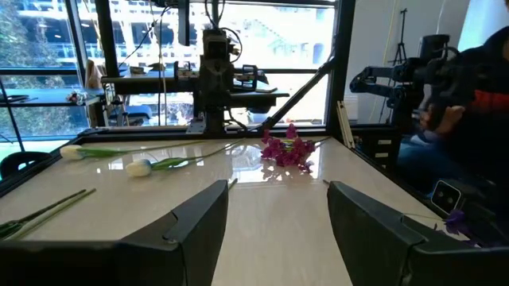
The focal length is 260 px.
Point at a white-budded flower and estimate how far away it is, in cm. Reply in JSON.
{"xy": [138, 169], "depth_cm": 52.5}
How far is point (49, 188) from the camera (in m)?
0.47
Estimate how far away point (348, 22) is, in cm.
70.4
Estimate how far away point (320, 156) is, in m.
0.66
